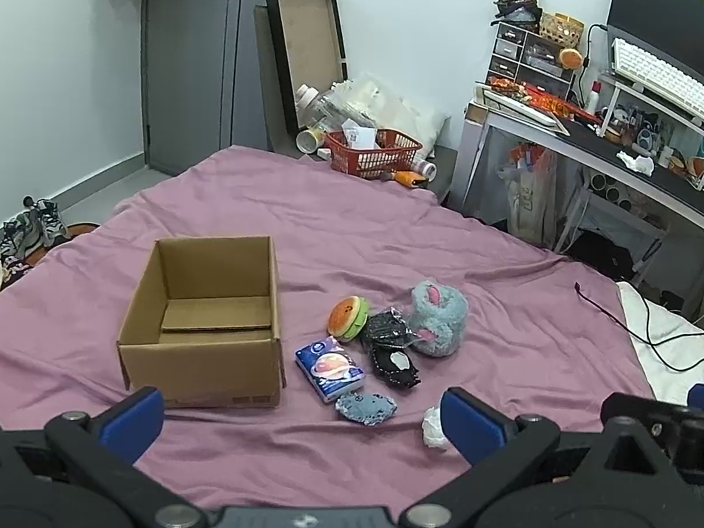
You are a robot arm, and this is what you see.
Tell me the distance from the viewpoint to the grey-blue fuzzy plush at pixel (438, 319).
48.9 cm

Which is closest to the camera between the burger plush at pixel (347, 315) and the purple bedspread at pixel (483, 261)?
the burger plush

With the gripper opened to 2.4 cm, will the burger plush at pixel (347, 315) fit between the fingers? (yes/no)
no

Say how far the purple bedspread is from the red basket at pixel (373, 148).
35.2 cm

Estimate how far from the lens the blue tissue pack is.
46.2 cm

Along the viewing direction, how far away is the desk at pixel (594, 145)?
69.4 cm

